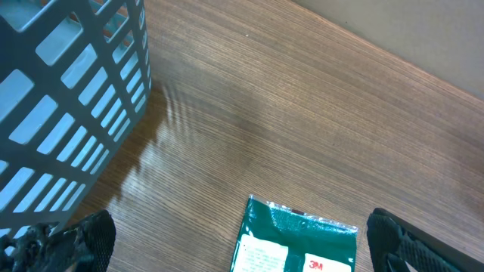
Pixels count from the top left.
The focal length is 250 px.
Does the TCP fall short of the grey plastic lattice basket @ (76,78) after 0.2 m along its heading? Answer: nope
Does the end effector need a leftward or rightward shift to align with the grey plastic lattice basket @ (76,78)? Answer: left
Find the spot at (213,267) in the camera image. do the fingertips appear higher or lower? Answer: higher
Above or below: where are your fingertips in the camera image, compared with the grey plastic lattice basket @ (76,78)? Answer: below
